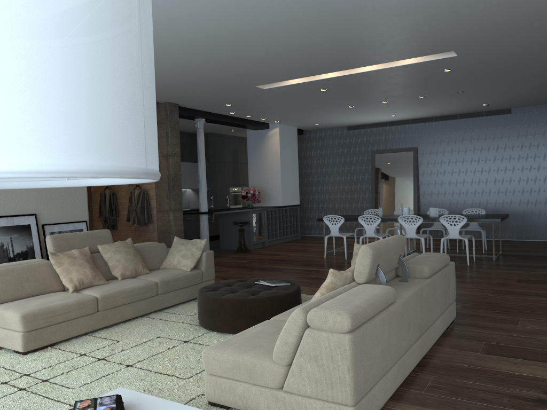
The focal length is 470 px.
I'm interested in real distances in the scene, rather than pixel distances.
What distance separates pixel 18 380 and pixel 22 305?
93cm

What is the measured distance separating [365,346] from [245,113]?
817cm

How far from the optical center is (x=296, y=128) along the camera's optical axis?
1259cm

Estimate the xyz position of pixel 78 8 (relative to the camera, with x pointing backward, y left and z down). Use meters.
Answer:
(-0.67, 0.27, -0.28)

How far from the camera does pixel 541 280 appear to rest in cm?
636

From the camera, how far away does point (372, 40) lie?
540 centimetres

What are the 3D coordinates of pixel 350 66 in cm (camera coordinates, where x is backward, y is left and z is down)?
(-654, -107, -191)

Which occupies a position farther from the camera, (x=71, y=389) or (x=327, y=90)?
(x=327, y=90)

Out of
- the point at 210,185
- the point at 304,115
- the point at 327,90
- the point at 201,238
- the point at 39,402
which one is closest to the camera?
the point at 39,402

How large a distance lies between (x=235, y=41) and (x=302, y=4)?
1.19 metres

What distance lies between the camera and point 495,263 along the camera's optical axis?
7790 mm

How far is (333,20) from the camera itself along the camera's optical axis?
15.4 feet

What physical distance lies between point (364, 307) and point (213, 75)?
197 inches

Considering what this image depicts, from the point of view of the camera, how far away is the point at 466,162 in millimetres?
11248

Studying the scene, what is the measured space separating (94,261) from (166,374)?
2.28 m

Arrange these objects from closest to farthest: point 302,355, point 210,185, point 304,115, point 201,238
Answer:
point 302,355, point 201,238, point 304,115, point 210,185

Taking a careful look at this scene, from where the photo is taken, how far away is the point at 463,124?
443 inches

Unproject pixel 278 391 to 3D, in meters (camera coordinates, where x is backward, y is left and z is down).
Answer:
(-2.64, -0.03, 1.04)

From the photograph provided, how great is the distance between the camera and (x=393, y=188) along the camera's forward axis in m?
12.1

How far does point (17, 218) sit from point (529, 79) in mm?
7993

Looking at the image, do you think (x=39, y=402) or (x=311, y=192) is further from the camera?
(x=311, y=192)

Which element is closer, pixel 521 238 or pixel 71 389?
pixel 71 389

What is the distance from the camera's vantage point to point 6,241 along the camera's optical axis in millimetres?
5977
